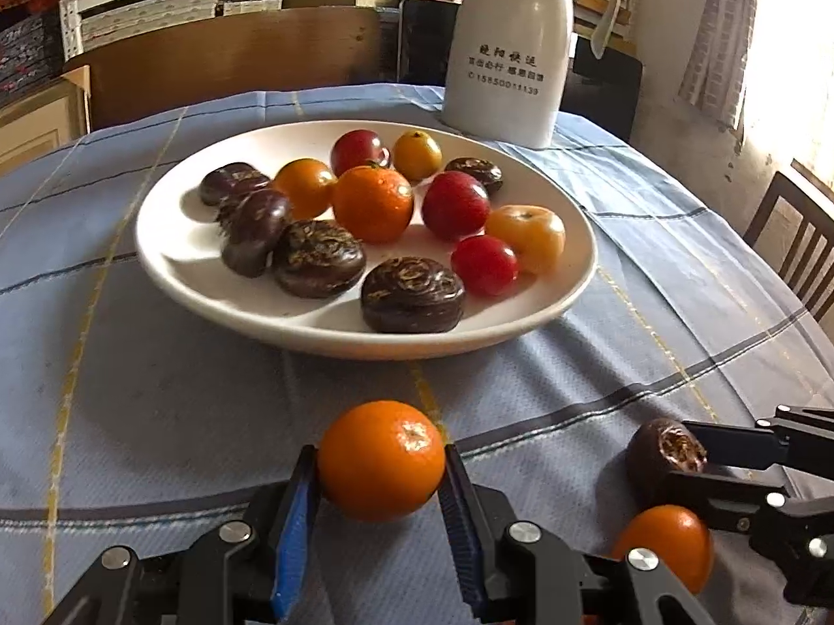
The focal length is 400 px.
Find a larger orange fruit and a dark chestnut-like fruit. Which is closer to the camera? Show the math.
Larger orange fruit: pixel (382, 454), depth ≈ 9.8 cm
Dark chestnut-like fruit: pixel (410, 292), depth ≈ 15.0 cm
Compare the depths: 9.8 < 15.0
Answer: larger orange fruit
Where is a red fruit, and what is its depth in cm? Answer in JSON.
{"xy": [454, 210], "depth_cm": 19.8}
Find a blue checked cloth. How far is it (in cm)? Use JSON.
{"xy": [48, 413], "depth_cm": 13.5}
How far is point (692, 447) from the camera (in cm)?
12.2
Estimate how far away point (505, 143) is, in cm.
37.3
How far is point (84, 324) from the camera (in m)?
0.171
